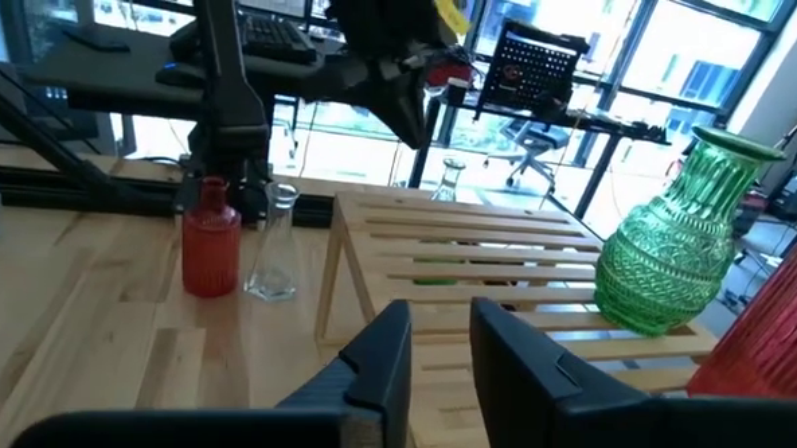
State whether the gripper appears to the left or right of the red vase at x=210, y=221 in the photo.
right

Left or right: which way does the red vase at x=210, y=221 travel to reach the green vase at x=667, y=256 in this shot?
right

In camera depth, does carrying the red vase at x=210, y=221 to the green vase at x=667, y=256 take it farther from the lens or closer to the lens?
closer

